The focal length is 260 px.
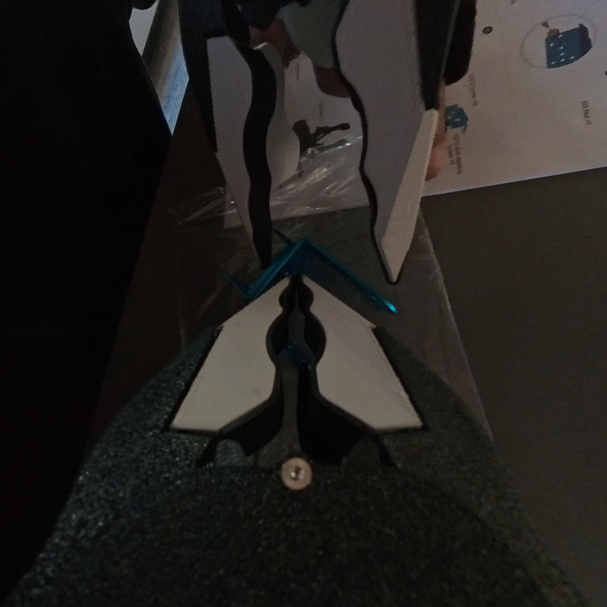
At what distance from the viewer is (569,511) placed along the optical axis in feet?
0.378

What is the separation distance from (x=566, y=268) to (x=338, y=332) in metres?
0.126

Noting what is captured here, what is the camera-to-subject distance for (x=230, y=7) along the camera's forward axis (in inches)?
4.16

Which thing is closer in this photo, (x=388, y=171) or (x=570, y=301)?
(x=388, y=171)

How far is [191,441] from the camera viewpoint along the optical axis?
0.060 m

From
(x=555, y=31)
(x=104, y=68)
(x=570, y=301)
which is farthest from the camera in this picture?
(x=104, y=68)

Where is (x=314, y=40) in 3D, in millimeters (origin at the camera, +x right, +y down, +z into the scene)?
(5, -115, 116)

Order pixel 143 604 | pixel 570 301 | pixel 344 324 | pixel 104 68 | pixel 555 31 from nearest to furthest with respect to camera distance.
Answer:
pixel 143 604
pixel 344 324
pixel 570 301
pixel 555 31
pixel 104 68

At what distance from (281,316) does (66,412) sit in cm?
19.9

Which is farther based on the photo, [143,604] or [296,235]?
[296,235]

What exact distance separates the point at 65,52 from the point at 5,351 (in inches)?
7.41

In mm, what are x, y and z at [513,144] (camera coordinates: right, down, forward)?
(116, -88, 148)

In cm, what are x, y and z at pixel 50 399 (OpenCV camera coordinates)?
(-17.4, 6.6, 17.9)

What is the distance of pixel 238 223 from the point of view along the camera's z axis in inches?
7.67

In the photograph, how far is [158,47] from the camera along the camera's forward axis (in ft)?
4.717

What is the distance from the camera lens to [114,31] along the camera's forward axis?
0.192 meters

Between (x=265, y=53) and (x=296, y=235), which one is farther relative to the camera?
(x=296, y=235)

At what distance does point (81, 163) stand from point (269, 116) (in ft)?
0.480

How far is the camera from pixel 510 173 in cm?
14.6

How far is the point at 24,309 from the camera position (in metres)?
0.160

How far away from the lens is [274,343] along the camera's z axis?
0.097 m

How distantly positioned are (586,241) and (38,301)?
31.1 centimetres

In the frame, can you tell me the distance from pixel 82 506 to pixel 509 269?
18.3cm
